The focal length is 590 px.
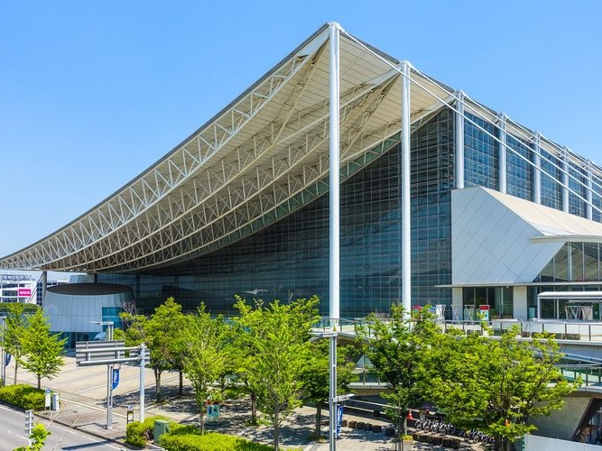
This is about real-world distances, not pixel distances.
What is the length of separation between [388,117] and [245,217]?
20.2 meters

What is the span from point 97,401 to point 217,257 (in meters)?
27.3

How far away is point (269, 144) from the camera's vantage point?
4684 centimetres

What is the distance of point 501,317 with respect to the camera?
129ft

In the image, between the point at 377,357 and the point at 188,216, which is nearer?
the point at 377,357

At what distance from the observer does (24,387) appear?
130 ft

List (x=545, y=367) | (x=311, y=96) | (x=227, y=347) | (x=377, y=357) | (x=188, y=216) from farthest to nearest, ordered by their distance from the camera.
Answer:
(x=188, y=216), (x=311, y=96), (x=227, y=347), (x=377, y=357), (x=545, y=367)

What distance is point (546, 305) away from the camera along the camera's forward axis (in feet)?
117

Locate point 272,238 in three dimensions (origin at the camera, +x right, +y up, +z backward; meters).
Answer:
(-2.93, -1.32, -59.99)

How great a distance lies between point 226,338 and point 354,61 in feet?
64.8

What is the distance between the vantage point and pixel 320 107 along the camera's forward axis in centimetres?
4440

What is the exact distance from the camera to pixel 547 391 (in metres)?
22.6

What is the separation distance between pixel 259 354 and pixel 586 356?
577 inches

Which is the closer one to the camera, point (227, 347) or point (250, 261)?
point (227, 347)

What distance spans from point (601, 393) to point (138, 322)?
27042mm

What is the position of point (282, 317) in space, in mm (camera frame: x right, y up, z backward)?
(-920, -4477, -28645)

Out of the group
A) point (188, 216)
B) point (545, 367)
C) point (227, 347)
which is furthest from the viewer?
point (188, 216)

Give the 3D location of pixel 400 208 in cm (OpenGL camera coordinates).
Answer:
(813, 137, -4864)

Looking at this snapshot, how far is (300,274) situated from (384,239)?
36.1 ft

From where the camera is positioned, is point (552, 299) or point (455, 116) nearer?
point (552, 299)

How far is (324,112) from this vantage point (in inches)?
1762

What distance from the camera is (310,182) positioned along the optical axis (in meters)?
54.7

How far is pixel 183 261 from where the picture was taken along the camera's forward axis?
6979 centimetres
